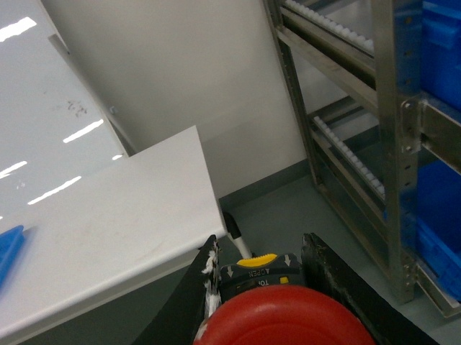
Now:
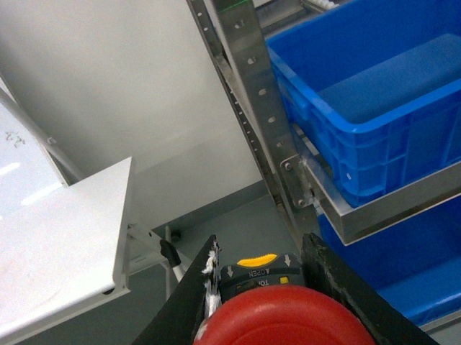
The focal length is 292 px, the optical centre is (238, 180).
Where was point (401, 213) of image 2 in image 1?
out of view
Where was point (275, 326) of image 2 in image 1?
on the gripper
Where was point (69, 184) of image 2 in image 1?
[129, 155]
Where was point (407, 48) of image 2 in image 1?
out of view
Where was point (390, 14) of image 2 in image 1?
out of view
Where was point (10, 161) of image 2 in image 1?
[71, 131]
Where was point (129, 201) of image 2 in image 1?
[208, 163]
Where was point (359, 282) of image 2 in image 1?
on the gripper
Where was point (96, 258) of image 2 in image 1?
[194, 211]
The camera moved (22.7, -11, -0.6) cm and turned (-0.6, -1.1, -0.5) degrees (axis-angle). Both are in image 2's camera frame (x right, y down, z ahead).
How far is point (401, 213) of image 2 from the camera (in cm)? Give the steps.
Same point in image 1: out of view, so can't triangulate
Estimated depth ≈ 46.3 cm
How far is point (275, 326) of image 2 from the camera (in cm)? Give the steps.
Same point in image 1: it moves with the camera, so can't triangulate
Estimated depth ≈ 6.2 cm
